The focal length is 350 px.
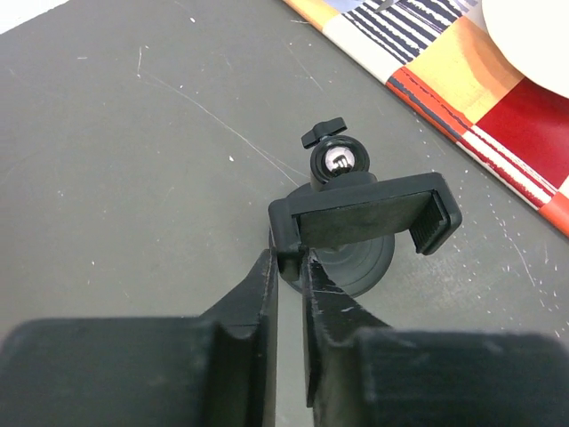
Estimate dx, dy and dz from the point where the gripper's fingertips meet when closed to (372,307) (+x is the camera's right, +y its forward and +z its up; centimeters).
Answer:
(7.3, 15.5, -6.3)

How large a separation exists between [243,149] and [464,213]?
0.222 metres

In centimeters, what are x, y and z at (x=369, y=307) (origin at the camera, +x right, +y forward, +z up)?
(7.0, 30.4, -8.2)

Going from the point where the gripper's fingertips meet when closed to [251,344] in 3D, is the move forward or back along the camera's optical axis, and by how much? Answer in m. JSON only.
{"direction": "back", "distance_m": 0.092}

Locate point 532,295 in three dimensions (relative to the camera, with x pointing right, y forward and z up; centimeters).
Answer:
(20.8, 29.4, -7.0)

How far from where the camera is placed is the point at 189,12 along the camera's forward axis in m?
0.410

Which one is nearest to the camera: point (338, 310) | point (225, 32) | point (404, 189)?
point (338, 310)

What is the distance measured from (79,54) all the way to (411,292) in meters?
0.452

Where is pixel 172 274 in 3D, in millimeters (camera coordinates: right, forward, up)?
(-110, 328, -57)

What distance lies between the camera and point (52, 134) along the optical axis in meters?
0.381

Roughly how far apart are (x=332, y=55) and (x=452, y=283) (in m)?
0.262

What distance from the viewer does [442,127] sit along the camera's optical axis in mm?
330

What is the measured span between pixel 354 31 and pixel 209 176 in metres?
0.217

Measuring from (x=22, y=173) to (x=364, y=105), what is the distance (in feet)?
1.219

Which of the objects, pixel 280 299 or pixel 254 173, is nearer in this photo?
pixel 280 299

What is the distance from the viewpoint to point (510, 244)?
30.7 centimetres

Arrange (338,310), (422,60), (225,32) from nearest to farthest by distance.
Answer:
(338,310)
(422,60)
(225,32)

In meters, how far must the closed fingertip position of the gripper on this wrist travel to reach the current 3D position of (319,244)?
0.014

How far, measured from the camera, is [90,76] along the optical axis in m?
0.398

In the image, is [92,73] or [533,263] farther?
[92,73]

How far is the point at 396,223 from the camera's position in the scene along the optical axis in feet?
0.491

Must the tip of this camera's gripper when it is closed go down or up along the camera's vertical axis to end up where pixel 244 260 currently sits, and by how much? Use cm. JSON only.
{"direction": "down", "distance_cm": 2.4}

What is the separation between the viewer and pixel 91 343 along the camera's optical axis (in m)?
0.033

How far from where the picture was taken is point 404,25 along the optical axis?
1.216 feet

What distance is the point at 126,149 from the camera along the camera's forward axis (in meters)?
0.368

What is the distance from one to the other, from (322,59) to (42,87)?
0.325 m

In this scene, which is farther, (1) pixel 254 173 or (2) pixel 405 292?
(1) pixel 254 173
